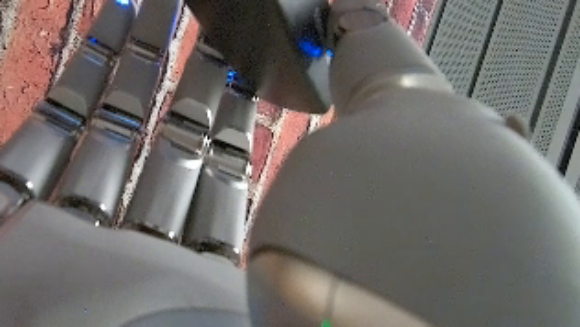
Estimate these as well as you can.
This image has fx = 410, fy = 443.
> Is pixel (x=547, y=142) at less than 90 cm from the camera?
no
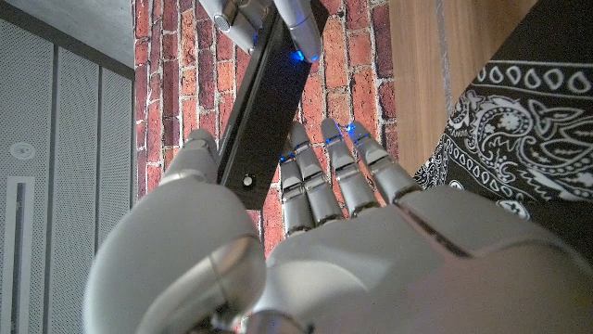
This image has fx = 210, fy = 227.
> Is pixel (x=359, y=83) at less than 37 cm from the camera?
no
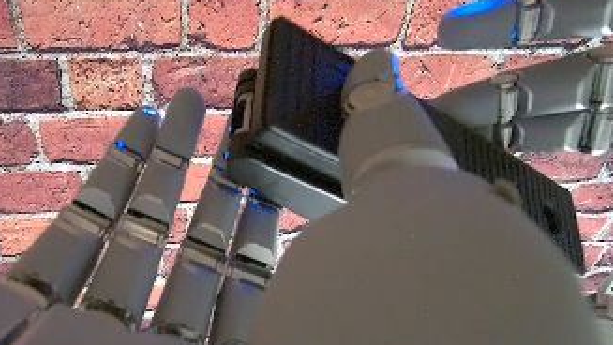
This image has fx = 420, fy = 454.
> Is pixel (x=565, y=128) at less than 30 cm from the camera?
yes
